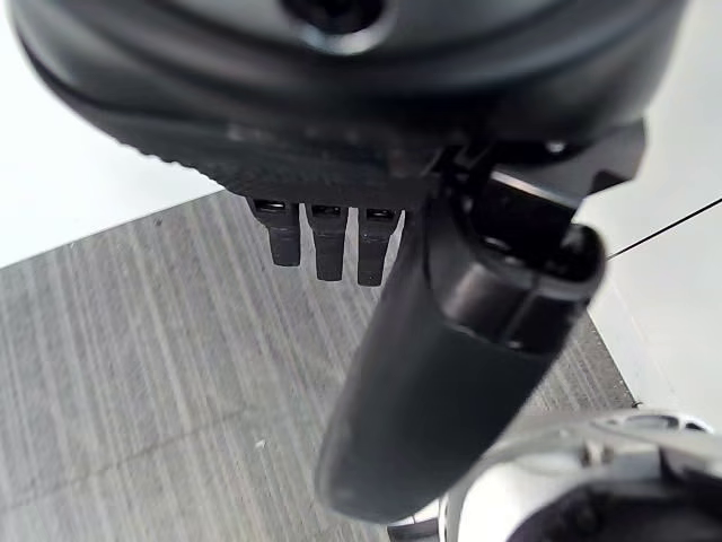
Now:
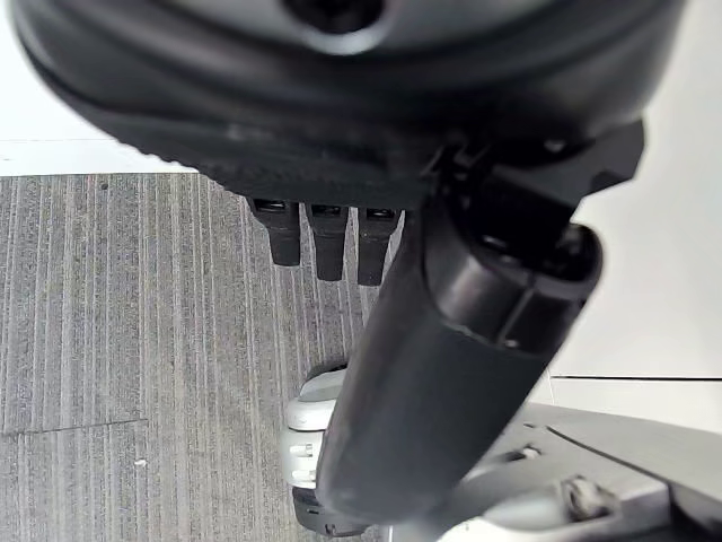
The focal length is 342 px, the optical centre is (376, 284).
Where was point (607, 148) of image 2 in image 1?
on the gripper
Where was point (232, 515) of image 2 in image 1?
hidden
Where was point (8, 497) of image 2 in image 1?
[159, 506]
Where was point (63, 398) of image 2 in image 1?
[180, 407]
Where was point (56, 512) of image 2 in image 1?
[201, 505]
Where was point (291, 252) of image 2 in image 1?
on the gripper
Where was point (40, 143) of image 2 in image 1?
[98, 199]
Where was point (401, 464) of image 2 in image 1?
on the gripper
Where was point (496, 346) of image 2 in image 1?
on the gripper
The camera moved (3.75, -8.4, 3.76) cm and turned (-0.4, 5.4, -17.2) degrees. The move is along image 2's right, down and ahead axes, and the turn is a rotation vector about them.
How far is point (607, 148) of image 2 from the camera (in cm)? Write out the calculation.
Same point in image 1: it moves with the camera, so can't triangulate
Estimated depth ≈ 5.5 cm
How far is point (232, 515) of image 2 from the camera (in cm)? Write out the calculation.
Same point in image 1: hidden, so can't triangulate
Estimated depth ≈ 51.9 cm
